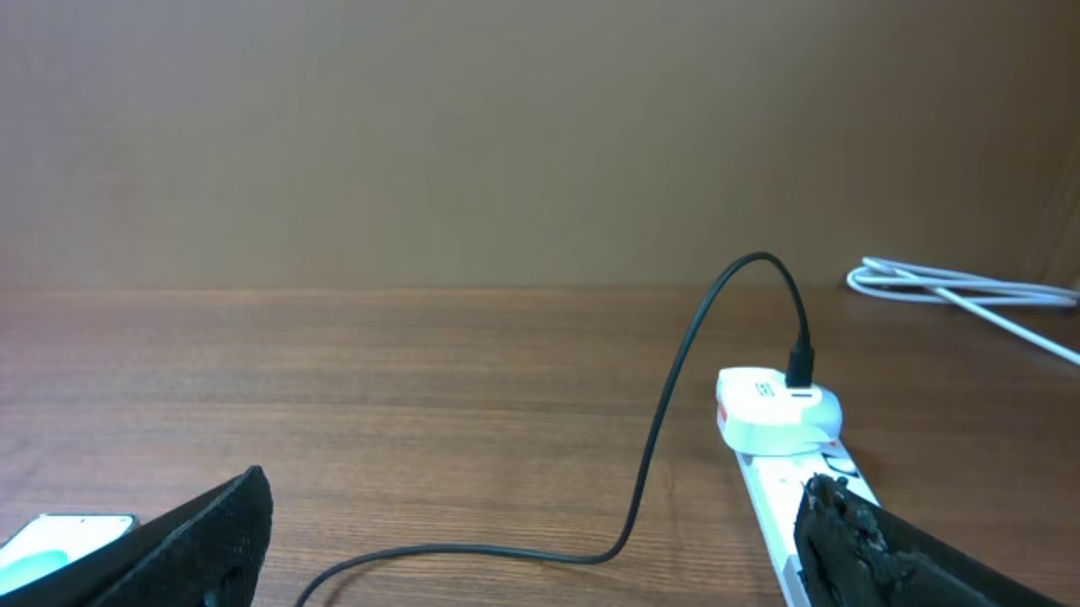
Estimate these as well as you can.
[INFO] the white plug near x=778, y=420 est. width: 3 inches
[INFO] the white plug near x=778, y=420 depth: 13 inches
